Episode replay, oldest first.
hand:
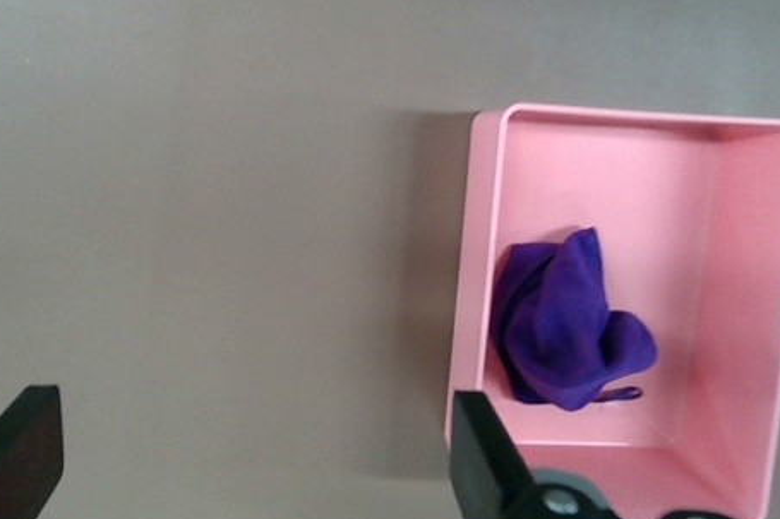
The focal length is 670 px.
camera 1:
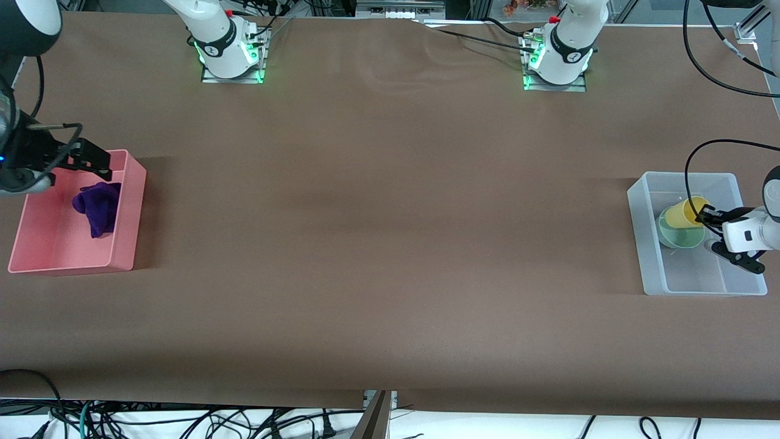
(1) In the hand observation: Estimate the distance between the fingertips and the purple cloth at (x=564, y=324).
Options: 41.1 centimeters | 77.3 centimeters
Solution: 41.1 centimeters
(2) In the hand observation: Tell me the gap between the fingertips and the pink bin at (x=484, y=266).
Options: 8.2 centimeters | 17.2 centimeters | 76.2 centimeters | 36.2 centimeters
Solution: 36.2 centimeters
